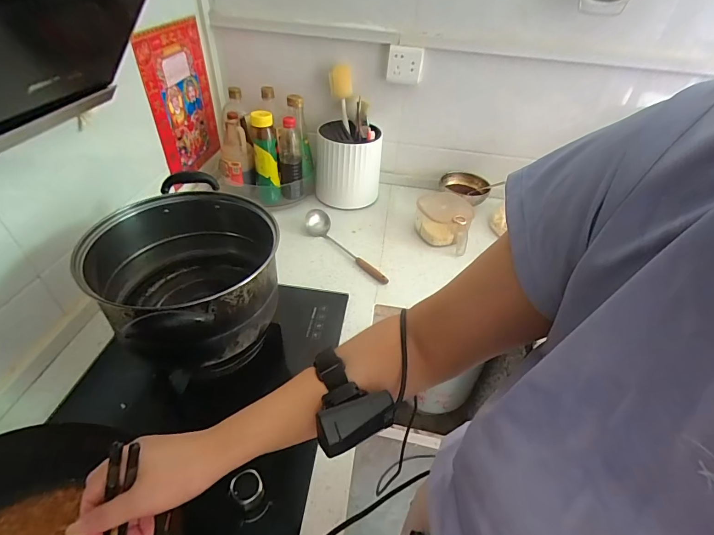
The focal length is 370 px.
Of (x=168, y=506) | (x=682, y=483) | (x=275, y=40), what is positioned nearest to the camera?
(x=682, y=483)

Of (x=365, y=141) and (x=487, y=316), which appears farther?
(x=365, y=141)

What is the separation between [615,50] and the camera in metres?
0.92

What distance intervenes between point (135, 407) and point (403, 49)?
95.3cm

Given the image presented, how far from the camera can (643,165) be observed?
0.19m

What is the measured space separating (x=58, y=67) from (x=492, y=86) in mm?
999

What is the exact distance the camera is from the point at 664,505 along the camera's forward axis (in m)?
0.18

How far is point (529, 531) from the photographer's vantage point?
9.26 inches

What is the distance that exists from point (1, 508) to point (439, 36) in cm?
111.5

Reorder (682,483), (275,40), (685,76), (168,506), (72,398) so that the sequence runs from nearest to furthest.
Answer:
(682,483)
(168,506)
(72,398)
(275,40)
(685,76)

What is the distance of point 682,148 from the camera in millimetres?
178

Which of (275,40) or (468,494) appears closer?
(468,494)

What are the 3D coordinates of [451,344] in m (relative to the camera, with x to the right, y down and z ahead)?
(0.090, 0.073, 0.349)

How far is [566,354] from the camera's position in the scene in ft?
0.74

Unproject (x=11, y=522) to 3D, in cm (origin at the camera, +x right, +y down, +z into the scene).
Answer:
(-38.4, 28.3, 40.6)

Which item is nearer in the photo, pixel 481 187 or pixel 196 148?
pixel 196 148

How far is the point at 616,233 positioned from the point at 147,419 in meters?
0.74

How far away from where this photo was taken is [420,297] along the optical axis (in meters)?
0.85

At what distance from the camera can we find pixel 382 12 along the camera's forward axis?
0.82 metres

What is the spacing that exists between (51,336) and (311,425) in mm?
587

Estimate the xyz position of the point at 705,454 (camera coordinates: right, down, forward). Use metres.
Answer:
(0.151, 0.081, 0.160)

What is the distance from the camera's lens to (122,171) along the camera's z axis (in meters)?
0.80

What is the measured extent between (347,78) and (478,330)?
81.7 cm
